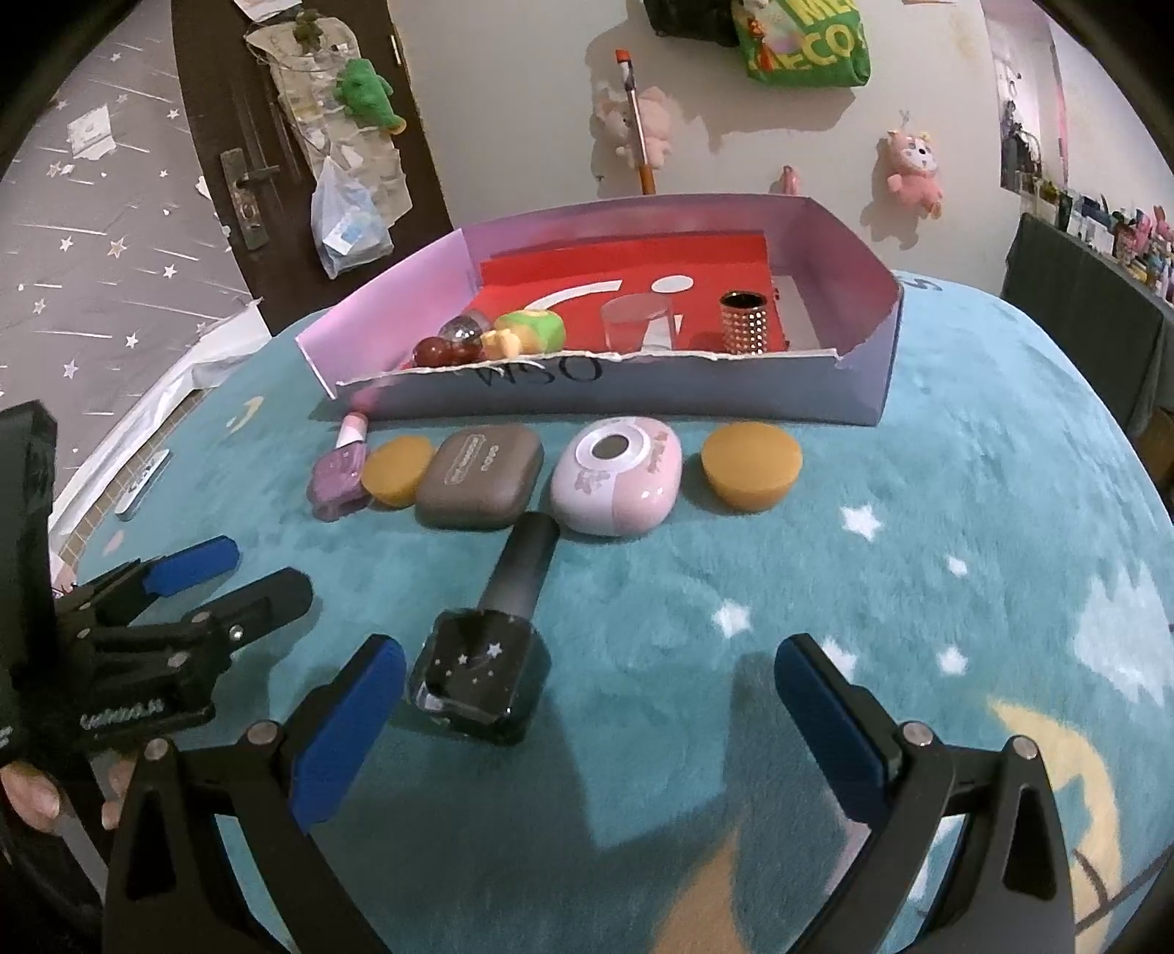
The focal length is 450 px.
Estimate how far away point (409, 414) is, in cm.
23.9
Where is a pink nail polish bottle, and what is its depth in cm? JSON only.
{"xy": [336, 492], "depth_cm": 19.1}
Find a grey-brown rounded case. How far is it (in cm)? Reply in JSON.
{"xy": [478, 481], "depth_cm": 16.8}
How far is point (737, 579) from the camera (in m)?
0.138
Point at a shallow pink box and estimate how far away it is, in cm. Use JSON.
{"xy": [837, 296], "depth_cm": 22.4}
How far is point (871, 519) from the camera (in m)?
0.141
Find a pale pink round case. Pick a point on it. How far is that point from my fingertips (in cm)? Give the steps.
Where the fingertips would meet: at (591, 633), depth: about 12.9 cm
Pale pink round case: at (617, 478), depth: about 14.6 cm
Forward = object depth - fingertip depth = 14.6 - 12.9 = 1.7 cm
Right of the fingertips: about 0.8 cm
Down from the fingertips: about -4.6 cm
Straight-line distance = sqrt(forward^2 + right^2 + down^2) = sqrt(1.7^2 + 0.8^2 + (-4.6)^2) = 5.0 cm
